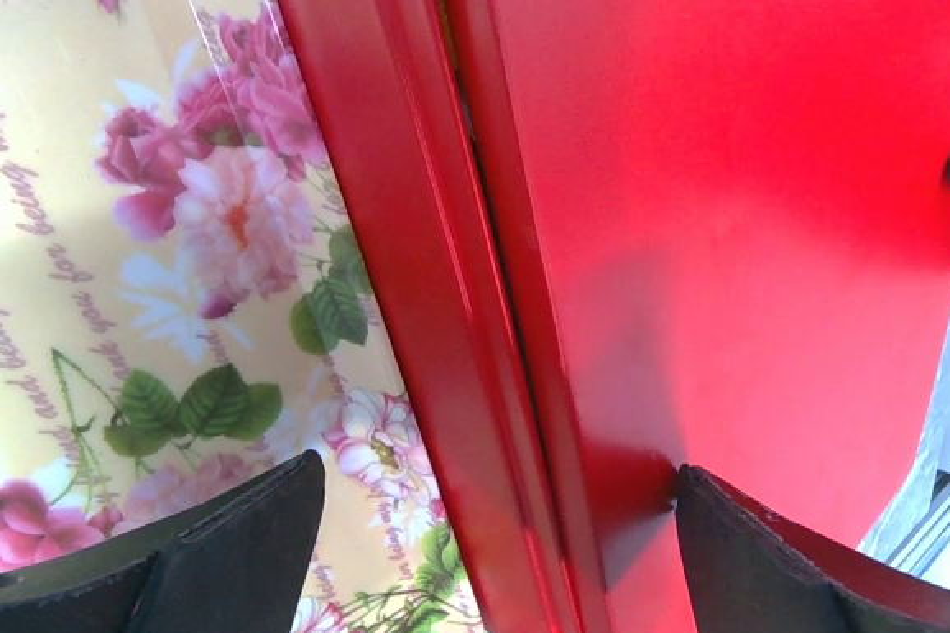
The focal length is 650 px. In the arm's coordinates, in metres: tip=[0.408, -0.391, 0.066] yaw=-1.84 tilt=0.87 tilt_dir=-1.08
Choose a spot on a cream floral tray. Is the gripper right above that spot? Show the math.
Cream floral tray: at (194, 337)
Where the gripper would land: (498, 474)
Gap right in the picture ≈ -0.050 m
Gap up in the picture ≈ 0.032 m
Picture right, in the arm's axes = (cos(yaw), sin(yaw)) = (cos(-1.84), sin(-1.84)) = (-0.266, -0.964)
Picture up, in the arm's axes = (-sin(yaw), cos(yaw)) = (0.964, -0.266)
Move = gap right × picture right + gap up × picture up = -0.050 × (-0.266, -0.964) + 0.032 × (0.964, -0.266) = (0.044, 0.040) m
New position = tip + move = (0.408, -0.391) + (0.044, 0.040) = (0.452, -0.351) m
Length of the move = √(0.044² + 0.040²) = 0.059 m
Lined up (within 0.02 m)? 0.059 ≥ 0.02, so no
